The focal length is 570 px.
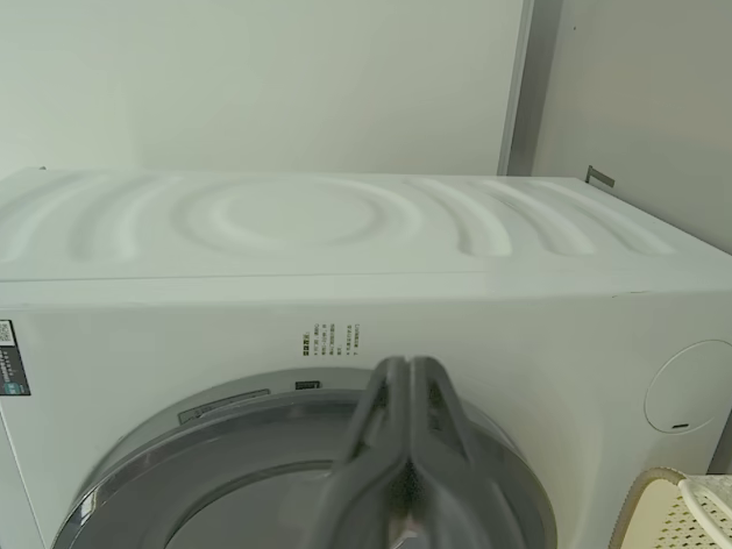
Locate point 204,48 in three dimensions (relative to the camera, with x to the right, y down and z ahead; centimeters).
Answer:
(-23.0, -31.9, 88.8)

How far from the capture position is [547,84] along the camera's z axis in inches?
37.92

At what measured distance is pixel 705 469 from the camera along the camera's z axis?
0.523 metres

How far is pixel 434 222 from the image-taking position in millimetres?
616

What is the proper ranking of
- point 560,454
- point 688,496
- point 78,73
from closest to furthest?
point 688,496 → point 560,454 → point 78,73

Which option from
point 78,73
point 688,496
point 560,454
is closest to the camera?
point 688,496

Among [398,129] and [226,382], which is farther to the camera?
[398,129]

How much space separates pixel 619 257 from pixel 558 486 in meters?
0.220

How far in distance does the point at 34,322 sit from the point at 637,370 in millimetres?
466

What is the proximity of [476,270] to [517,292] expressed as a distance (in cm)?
4.9

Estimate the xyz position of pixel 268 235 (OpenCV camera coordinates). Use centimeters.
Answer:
(-9.0, -3.6, 54.9)

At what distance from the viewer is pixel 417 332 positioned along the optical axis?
17.62 inches

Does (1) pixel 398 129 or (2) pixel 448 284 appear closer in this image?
(2) pixel 448 284

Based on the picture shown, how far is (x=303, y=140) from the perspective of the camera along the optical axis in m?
0.948

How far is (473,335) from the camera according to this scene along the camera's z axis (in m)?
0.453

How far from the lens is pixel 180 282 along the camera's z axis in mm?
449

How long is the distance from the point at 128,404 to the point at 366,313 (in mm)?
193

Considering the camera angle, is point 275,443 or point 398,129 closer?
point 275,443

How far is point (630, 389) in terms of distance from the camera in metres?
0.482

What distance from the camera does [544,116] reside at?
3.219 ft

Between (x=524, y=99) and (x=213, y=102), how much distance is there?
485 mm

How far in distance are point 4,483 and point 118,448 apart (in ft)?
0.334

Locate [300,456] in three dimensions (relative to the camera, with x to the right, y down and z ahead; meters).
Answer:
(-0.052, 0.143, 0.444)
